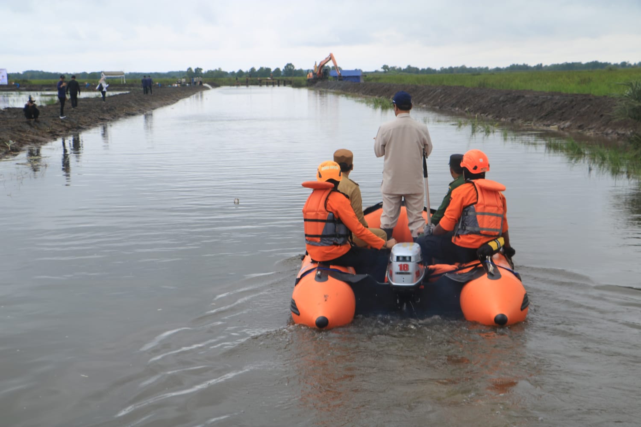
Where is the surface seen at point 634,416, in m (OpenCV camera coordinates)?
(2.15, 1.39, 4.48)

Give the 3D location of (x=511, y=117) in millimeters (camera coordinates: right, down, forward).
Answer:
(9159, -4615, 31375)

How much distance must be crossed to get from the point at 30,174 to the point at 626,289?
13965 mm

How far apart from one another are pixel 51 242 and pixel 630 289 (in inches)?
307

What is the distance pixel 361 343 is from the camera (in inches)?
233

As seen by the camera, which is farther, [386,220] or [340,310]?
[386,220]

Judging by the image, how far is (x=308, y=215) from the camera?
6652 millimetres

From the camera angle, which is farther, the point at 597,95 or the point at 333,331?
the point at 597,95

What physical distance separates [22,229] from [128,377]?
6.16 metres

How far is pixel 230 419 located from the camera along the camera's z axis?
463 cm

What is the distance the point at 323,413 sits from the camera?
464 cm

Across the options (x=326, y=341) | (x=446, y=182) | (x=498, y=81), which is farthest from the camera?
(x=498, y=81)

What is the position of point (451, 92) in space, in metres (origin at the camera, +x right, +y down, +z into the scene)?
(9.21, -8.49, 46.06)

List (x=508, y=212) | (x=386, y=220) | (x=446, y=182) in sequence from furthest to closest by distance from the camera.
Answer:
(x=446, y=182)
(x=508, y=212)
(x=386, y=220)

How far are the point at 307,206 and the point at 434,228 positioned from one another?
4.61 ft

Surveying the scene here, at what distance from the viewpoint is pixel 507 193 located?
42.7ft

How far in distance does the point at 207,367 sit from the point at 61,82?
94.6 feet

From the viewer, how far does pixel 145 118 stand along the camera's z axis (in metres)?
38.3

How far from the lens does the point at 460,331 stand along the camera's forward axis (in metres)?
6.11

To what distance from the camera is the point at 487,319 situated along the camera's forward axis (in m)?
6.14

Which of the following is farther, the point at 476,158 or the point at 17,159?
the point at 17,159

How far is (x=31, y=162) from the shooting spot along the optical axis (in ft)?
60.7

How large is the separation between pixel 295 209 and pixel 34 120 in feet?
61.8
